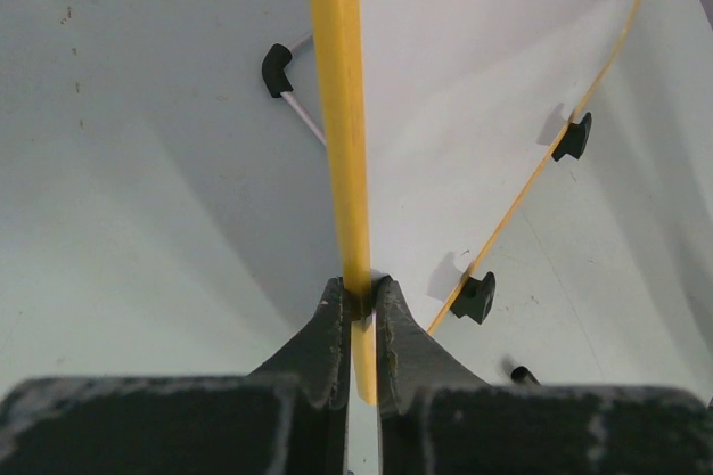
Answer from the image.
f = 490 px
TCP advance needed to reach the whiteboard near (489, 35) (millimetres): 45
the whiteboard near (489, 35) offset from gripper (L/R) (millimetres): right by 33
